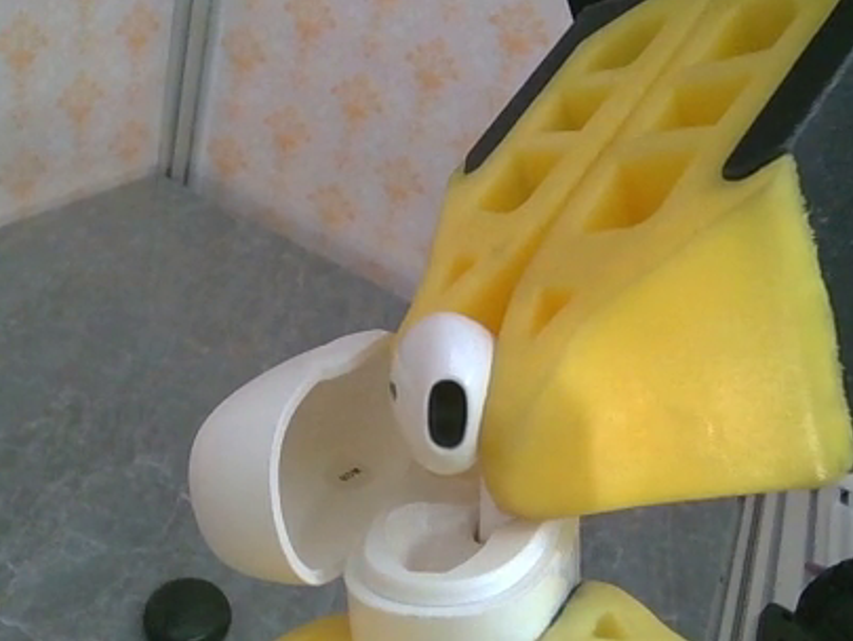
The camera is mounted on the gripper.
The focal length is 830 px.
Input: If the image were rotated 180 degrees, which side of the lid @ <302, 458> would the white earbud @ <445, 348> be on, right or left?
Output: left
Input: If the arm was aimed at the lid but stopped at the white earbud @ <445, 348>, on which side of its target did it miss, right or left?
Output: right
